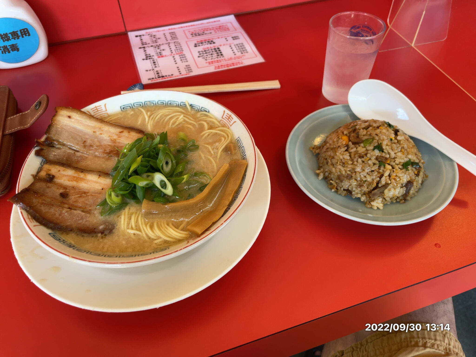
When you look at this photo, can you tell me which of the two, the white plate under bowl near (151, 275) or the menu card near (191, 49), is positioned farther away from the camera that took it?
menu card
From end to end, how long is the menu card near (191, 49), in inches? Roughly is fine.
7
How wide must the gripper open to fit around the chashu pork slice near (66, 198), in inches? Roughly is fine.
2
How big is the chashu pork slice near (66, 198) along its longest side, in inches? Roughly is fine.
3
